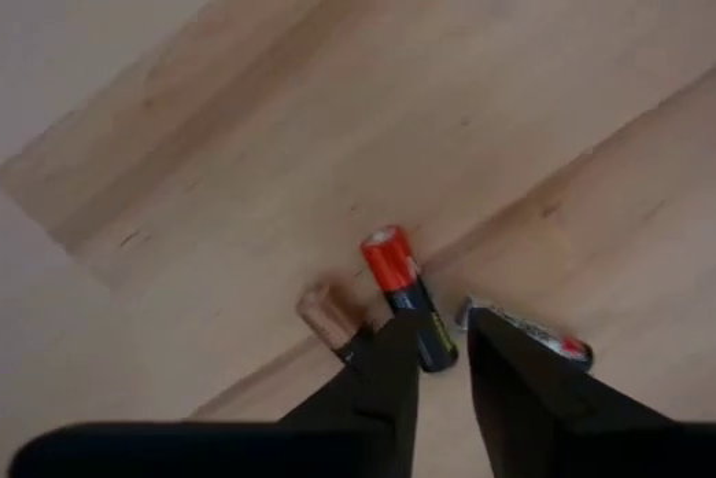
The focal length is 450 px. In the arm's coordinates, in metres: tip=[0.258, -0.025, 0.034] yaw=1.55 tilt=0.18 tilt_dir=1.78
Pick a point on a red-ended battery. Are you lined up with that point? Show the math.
Red-ended battery: pixel (387, 252)
Where the gripper would land: (417, 290)
Gap right in the picture: about -0.009 m
Gap up in the picture: about 0.012 m
Picture right, in the arm's axes = (cos(yaw), sin(yaw)) = (cos(1.55), sin(1.55)) = (0.021, 1.000)
Picture up, in the arm's axes = (-sin(yaw), cos(yaw)) = (-1.000, 0.021)
Move = gap right * picture right + gap up * picture up = -0.009 * (0.021, 1.000) + 0.012 * (-1.000, 0.021) = (-0.012, -0.009) m
Goal = tip + move = (0.258, -0.025) + (-0.012, -0.009) = (0.246, -0.034) m
Length of the move = sqrt((-0.012)^2 + (-0.009)^2) = 0.015 m
Lined up (within 0.02 m)? 0.015 < 0.02, so yes
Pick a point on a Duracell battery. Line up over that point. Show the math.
Duracell battery: pixel (332, 316)
Where the gripper would land: (417, 290)
Gap right in the picture: about -0.026 m
Gap up in the picture: about -0.011 m
Picture right, in the arm's axes = (cos(yaw), sin(yaw)) = (cos(1.55), sin(1.55)) = (0.021, 1.000)
Picture up, in the arm's axes = (-sin(yaw), cos(yaw)) = (-1.000, 0.021)
Move = gap right * picture right + gap up * picture up = -0.026 * (0.021, 1.000) + (-0.011) * (-1.000, 0.021) = (0.010, -0.026) m
Goal = tip + move = (0.258, -0.025) + (0.010, -0.026) = (0.268, -0.051) m
Length of the move = sqrt(0.010^2 + (-0.026)^2) = 0.028 m
Lined up before the move (within 0.02 m)? 0.028 >= 0.02, so no
